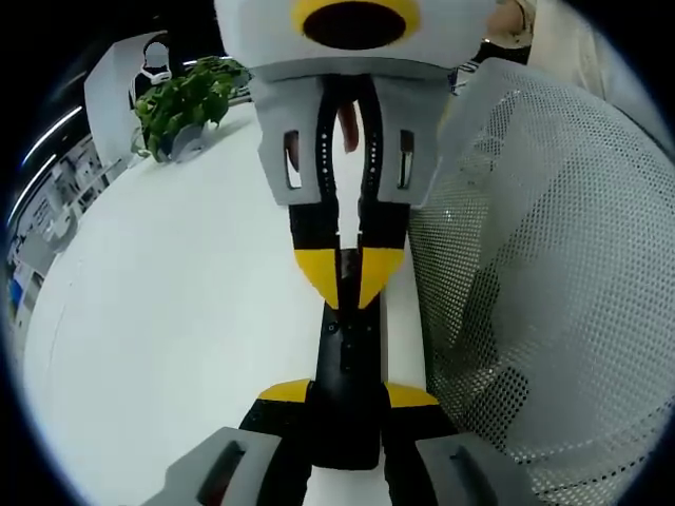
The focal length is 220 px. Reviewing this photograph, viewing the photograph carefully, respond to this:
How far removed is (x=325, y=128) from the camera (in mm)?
83

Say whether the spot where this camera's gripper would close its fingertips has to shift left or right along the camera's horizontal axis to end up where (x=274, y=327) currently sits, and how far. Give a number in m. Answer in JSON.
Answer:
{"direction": "left", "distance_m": 0.051}

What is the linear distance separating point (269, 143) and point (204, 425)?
17.3 cm

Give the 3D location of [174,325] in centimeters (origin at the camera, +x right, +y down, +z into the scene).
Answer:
(-15.1, 4.6, 14.5)

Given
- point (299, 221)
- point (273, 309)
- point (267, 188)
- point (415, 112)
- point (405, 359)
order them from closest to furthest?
point (415, 112), point (299, 221), point (405, 359), point (273, 309), point (267, 188)

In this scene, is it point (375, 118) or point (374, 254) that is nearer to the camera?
point (375, 118)

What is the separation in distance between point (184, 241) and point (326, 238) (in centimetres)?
21.1

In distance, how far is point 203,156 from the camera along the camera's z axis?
0.393 meters

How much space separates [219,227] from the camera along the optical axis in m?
0.220

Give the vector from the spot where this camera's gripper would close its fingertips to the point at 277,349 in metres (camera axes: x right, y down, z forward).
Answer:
(-0.046, 0.003, 0.015)

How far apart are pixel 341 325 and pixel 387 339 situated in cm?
3.4

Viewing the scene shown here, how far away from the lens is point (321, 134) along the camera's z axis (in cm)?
8.2

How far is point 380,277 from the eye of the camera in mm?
119

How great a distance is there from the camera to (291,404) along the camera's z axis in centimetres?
7.8

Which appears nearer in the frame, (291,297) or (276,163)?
(276,163)

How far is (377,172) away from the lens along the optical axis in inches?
3.67

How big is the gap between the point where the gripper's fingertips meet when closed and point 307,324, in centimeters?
4.1

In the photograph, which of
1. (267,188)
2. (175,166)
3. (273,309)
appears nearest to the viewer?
(273,309)

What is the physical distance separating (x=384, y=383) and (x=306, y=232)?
0.301 feet

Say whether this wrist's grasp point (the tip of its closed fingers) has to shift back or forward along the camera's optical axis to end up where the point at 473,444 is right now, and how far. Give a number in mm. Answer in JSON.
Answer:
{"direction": "back", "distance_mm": 78}

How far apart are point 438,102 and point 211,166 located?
17.13 inches

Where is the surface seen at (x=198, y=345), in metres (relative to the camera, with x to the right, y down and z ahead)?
(-0.116, 0.057, 0.137)

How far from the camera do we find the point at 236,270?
182 millimetres

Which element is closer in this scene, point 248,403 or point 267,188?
point 248,403

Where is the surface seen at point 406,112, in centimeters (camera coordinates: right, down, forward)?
(2.4, -6.7, 7.4)

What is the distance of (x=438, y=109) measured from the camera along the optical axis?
0.233 ft

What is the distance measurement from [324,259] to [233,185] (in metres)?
0.263
